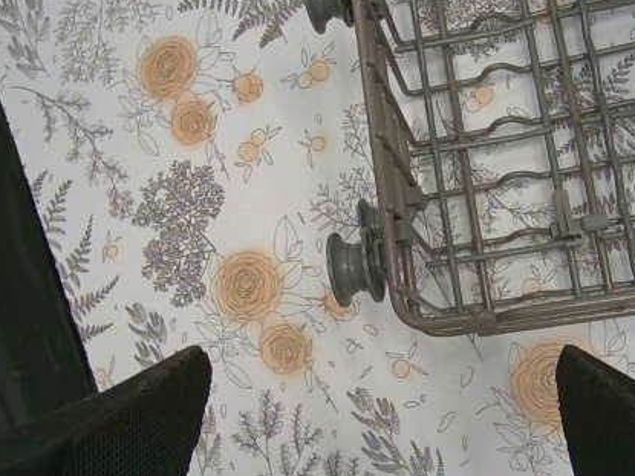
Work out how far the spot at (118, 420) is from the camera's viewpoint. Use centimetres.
The camera is 10.2 centimetres from the spot at (118, 420).

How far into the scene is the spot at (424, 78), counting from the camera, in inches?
The spot at (424, 78) sits about 12.3 inches away.

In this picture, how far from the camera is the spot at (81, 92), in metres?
I'd say 0.403 metres.

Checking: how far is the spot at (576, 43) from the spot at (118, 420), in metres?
It comes to 0.291 metres.

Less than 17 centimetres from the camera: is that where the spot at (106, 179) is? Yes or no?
No

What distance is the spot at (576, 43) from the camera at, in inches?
11.9 inches from the camera.

